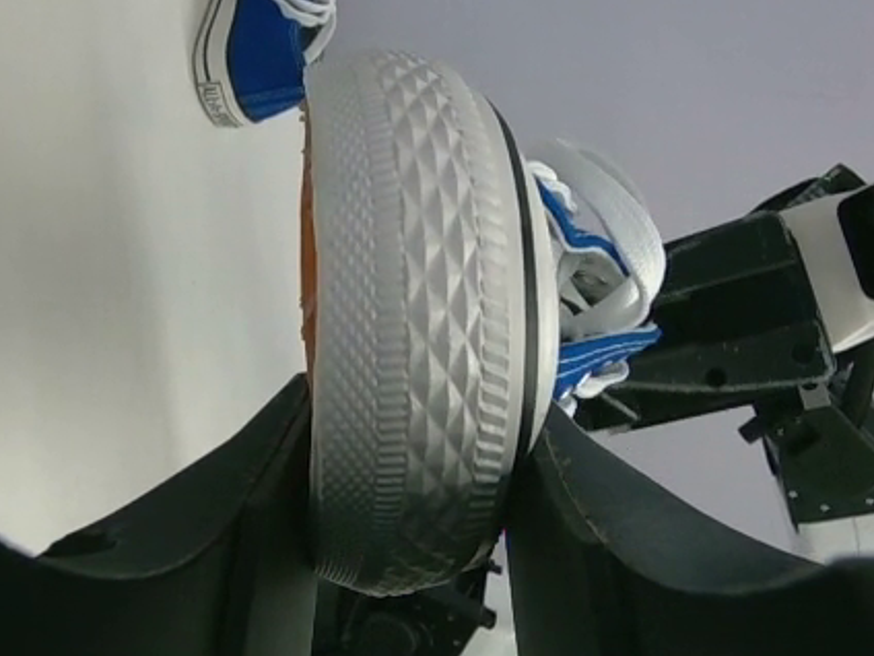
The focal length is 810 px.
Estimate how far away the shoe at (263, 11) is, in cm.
55.9
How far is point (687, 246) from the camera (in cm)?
31.2
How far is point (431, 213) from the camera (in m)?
0.10
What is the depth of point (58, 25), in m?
0.40
